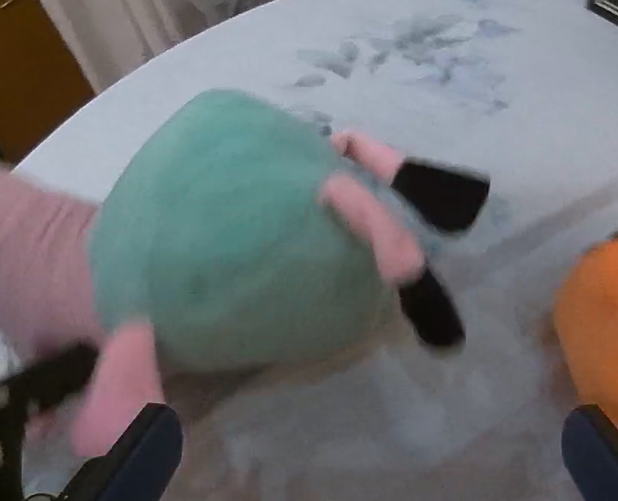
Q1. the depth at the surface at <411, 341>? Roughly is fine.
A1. ~19 cm

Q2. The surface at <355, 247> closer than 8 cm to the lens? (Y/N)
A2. N

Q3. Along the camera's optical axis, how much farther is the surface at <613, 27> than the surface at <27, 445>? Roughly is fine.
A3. ~7 cm

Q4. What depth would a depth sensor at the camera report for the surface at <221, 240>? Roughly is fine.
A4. ~14 cm

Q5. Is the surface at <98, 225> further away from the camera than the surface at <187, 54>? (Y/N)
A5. N

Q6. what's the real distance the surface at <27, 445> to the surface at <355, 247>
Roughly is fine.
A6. ~21 cm

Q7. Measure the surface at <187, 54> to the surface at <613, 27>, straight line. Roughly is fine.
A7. ~35 cm

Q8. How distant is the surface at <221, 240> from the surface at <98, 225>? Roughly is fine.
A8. ~5 cm

